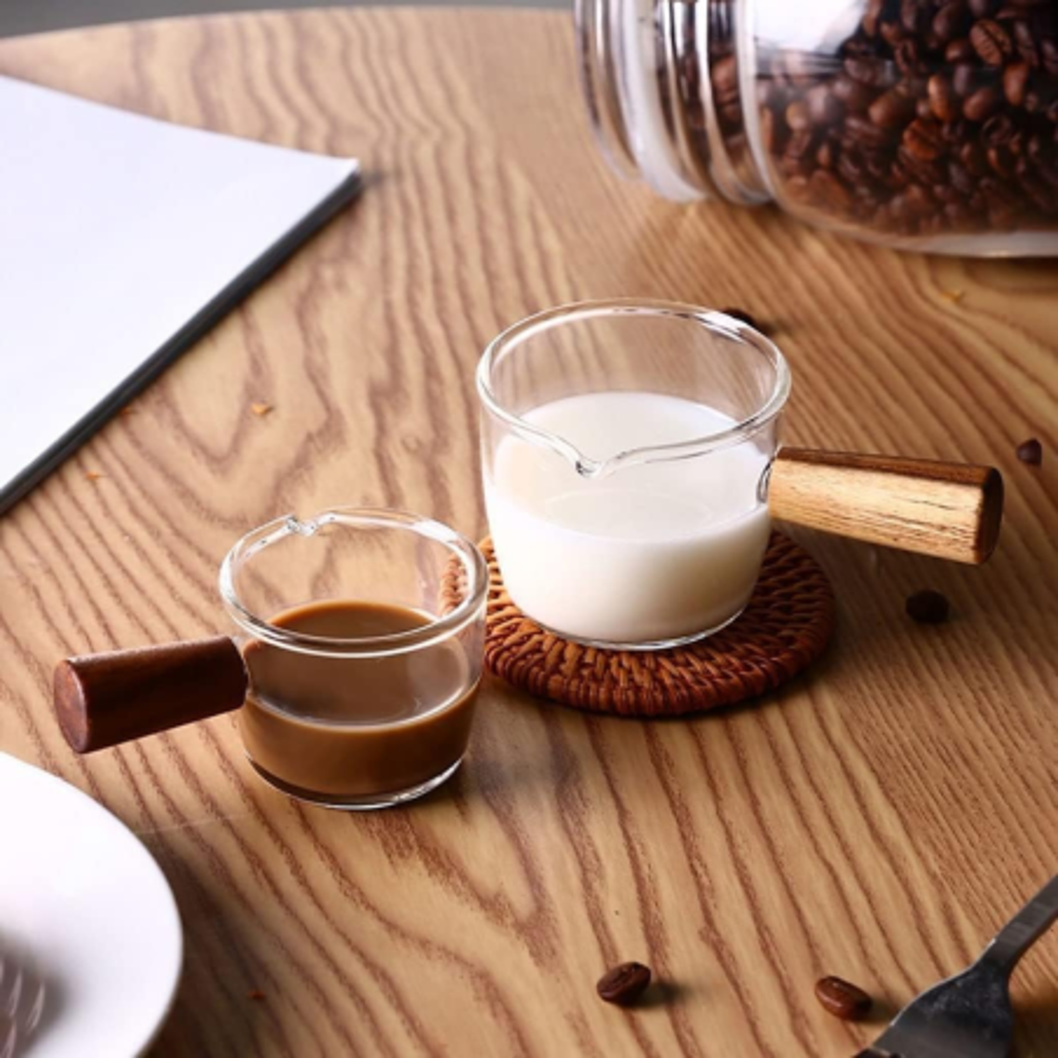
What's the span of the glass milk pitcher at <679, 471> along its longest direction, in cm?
11.7 cm.
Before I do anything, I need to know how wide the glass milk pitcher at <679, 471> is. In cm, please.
7.7 cm.
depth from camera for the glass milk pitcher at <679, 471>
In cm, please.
59.5 cm.
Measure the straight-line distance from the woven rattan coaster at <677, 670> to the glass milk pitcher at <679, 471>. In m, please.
0.045 m.
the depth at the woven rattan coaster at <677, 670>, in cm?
60.2 cm.
